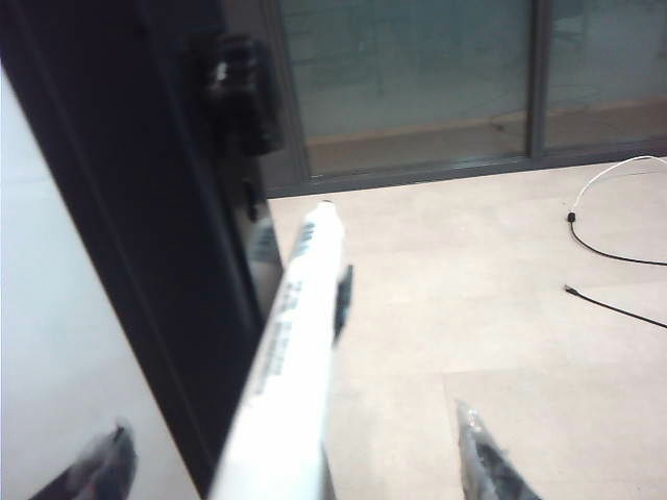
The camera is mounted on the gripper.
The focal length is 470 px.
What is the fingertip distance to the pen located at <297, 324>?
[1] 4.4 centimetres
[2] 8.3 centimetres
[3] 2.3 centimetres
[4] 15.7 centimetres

[3]

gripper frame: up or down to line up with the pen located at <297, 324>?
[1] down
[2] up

[2]

